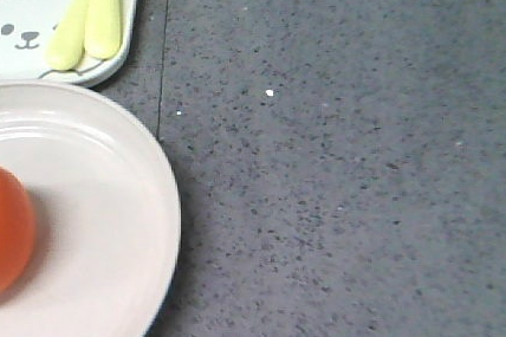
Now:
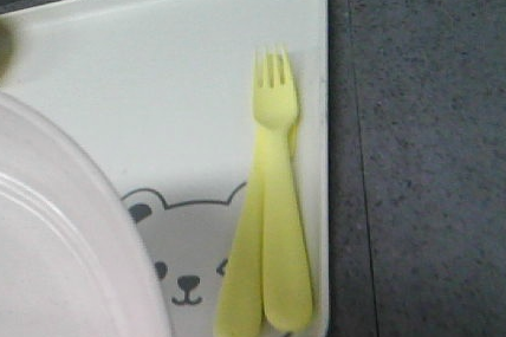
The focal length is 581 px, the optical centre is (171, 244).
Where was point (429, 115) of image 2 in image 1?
out of view
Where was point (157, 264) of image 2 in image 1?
[7, 25]
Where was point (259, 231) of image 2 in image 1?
out of view
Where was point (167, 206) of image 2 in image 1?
out of view
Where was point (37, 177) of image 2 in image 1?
out of view
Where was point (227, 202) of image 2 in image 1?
out of view
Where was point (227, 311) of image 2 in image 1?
[56, 47]
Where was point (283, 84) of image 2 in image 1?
out of view
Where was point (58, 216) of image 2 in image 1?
out of view
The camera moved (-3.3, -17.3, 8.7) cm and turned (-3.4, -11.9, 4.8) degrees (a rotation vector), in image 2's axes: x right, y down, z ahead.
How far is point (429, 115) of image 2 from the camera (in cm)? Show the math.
In image 1: out of view, so can't triangulate
Depth ≈ 29.7 cm
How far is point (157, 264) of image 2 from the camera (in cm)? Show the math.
In image 1: (7, 25)
Lens distortion: small
Corrected for the turn = (7, 25) rotated by (3.4, 11.9, -4.8) degrees = (111, 4)
Shift in y = 4 − 264 = -260 px
Pixels from centre = 4 − 244 = -240 px
Depth = (focal length × move down − pixels from centre × move ahead) ÷ shift = (581 × (-17.3) − (-240) × 8.7) ÷ (-260) = (-10051.3 − (-2088)) ÷ (-260) = -7963.3 ÷ (-260) = 30.6 cm
